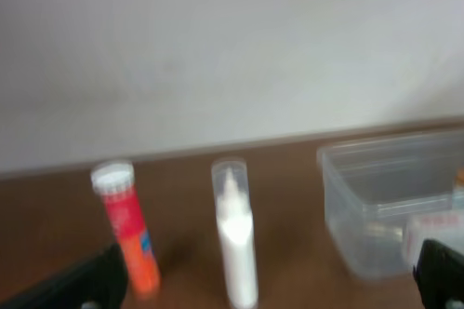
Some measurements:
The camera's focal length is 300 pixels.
Suppose each object is pasted where the other one was. Is the white cap at pixel [112, 177] now to the left or right of the white bottle at pixel [239, 250]?
right
Scanning the photo bottom row first and moving up, which gets encountered earlier, the white bottle at pixel [239, 250] or the white cap at pixel [112, 177]?
the white bottle
Suppose the image is cut down the middle and the two halves trade places. Would the part of the container at pixel [390, 174] then sit in the left-hand half?
yes
After rotating the image 180 degrees, would the white bottle at pixel [239, 250] be shown lower than the white cap at pixel [112, 177]?
no
